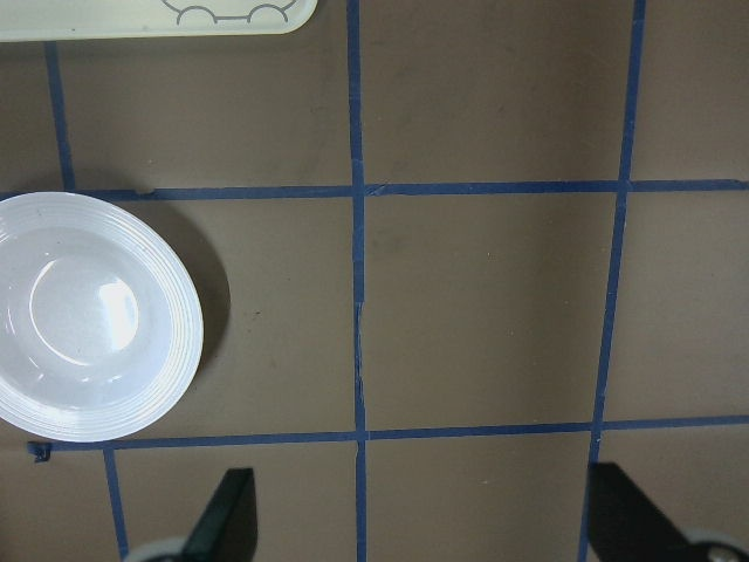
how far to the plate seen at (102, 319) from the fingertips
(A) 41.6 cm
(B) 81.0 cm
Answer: (A) 41.6 cm
